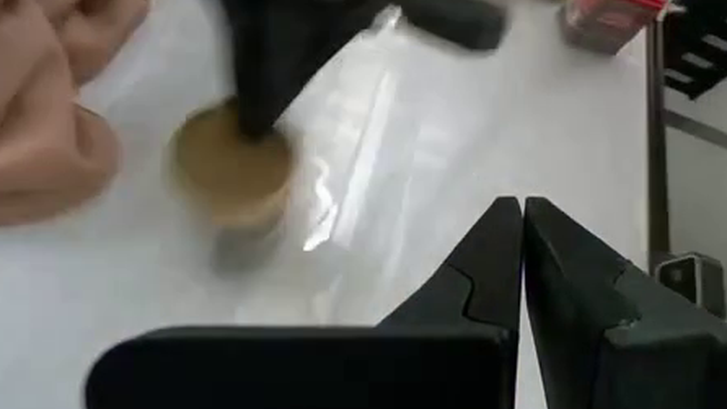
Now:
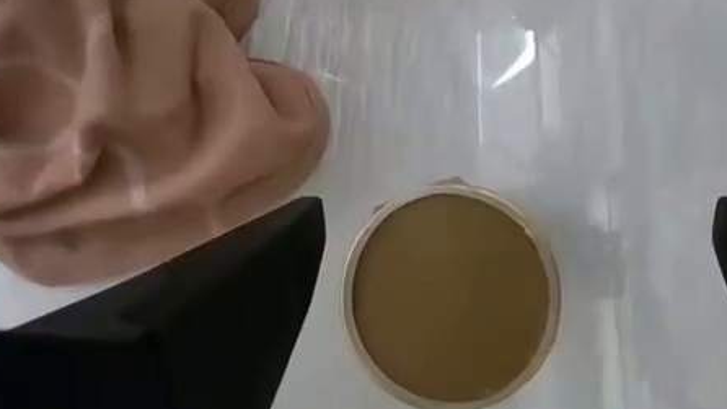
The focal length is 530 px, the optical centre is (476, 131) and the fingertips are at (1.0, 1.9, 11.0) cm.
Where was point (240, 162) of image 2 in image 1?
[22, 169]
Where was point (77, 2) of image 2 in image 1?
out of view
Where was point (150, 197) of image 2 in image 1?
out of view
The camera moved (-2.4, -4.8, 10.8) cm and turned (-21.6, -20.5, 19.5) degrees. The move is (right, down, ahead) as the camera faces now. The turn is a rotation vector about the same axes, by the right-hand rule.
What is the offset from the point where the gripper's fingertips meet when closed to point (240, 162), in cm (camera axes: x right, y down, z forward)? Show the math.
In image 1: (22, 169)
Lens distortion: small
Without the rotation = (22, 169) rotated by (21.6, 20.5, -19.5) degrees = (280, 74)
Shift in y = 74 - 162 = -88 px
Pixels from centre = 74 - 131 = -57 px
Depth = (focal length * move down - pixels from centre * move ahead) / shift = (530 * (-4.8) - (-57) * 10.8) / (-88) = (-2544 - (-615.6)) / (-88) = -1928.4 / (-88) = 21.9 cm
Right of the camera = (x - centre x) * depth / focal length = (240 - 476) * 21.9 / 530 = -9.8 cm
Down from the camera = (y - centre y) * depth / focal length = (162 - 131) * 21.9 / 530 = 1.3 cm
From the fingertips = (right, down, depth) - fingertips = (-9.8, 1.3, 21.9) - (1.0, 1.9, 11.0) = (-10.8, -0.6, 10.9) cm
If I closed now, would that point be between the fingertips? no
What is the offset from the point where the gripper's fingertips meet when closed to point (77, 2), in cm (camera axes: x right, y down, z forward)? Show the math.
In image 1: out of view, so can't triangulate
Depth by eye: about 21.1 cm
Right of the camera: about -16.1 cm
Down from the camera: about -5.2 cm
From the fingertips = (right, down, depth) - fingertips = (-16.1, -5.2, 21.1) - (1.0, 1.9, 11.0) = (-17.1, -7.1, 10.1) cm
If I closed now, would that point be between the fingertips? no
